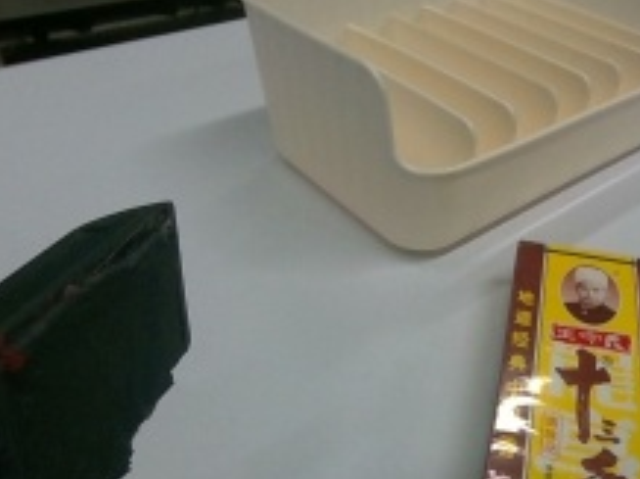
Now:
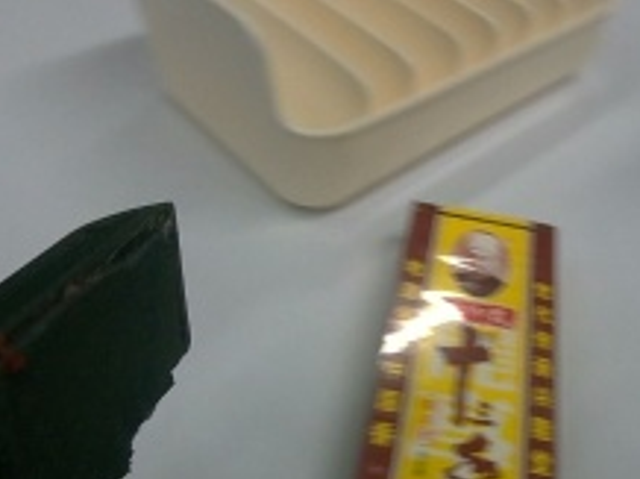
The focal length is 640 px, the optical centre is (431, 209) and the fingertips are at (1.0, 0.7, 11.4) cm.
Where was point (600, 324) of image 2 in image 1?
out of view
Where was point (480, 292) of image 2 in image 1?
[592, 320]
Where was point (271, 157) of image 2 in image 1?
[381, 202]
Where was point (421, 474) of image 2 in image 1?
out of view
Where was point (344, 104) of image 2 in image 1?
[453, 149]
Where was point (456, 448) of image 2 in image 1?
[583, 462]
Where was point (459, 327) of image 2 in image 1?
[576, 351]
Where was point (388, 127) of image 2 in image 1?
[495, 170]
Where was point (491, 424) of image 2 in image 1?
[617, 441]
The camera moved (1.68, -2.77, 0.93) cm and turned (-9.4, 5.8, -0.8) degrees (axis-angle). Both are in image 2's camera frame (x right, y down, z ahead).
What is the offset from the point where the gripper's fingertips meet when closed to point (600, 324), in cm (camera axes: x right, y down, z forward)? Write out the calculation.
In image 1: out of view, so can't triangulate
Depth by eye ≈ 25.5 cm
Right of the camera = (x - centre x) × depth / focal length = (600 - 431) × 25.5 / 640 = 6.7 cm
Down from the camera = (y - centre y) × depth / focal length = (324 - 209) × 25.5 / 640 = 4.6 cm
Offset = (right, down, depth) - fingertips = (6.7, 4.6, 25.5) - (1.0, 0.7, 11.4) = (5.7, 3.9, 14.1) cm
Between the fingers? no
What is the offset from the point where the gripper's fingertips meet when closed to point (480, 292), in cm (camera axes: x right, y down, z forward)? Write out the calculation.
In image 1: (592, 320)
Lens distortion: small
Without the rotation = (592, 320) rotated by (9.4, -5.8, 0.8) degrees = (522, 214)
Shift in y = 214 - 292 = -78 px
Pixels from centre = 214 - 209 = 5 px
Depth = (focal length × move down - pixels from centre × move ahead) / shift = (640 × (-2.77) - 5 × 0.93) / (-78) = (-1772.8 - 4.65) / (-78) = -1777.45 / (-78) = 22.8 cm
Right of the camera = (x - centre x) × depth / focal length = (480 - 431) × 22.8 / 640 = 1.7 cm
Down from the camera = (y - centre y) × depth / focal length = (292 - 209) × 22.8 / 640 = 3.0 cm
Offset = (right, down, depth) - fingertips = (1.7, 3.0, 22.8) - (1.0, 0.7, 11.4) = (0.7, 2.3, 11.4) cm
Between the fingers? no
